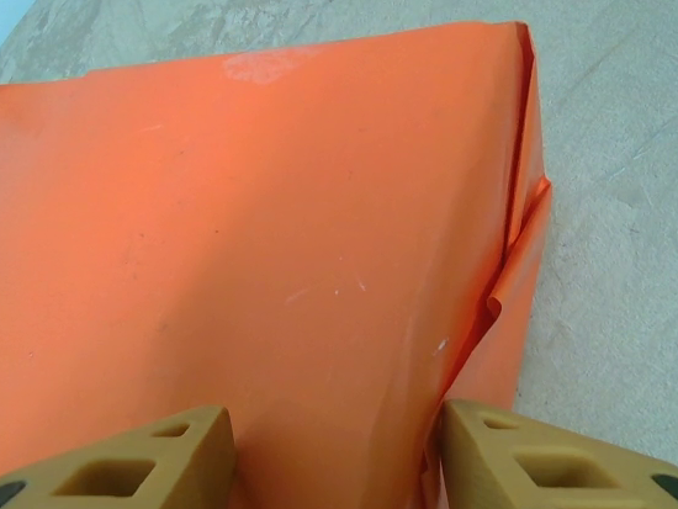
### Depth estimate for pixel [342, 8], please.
Estimated at 24 centimeters.

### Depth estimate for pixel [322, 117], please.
Estimated at 11 centimeters.

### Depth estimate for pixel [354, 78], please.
Estimated at 11 centimeters.

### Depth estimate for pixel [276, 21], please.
Estimated at 26 centimeters.

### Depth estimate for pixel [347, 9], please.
Estimated at 23 centimeters.

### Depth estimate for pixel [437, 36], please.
Estimated at 11 centimeters.

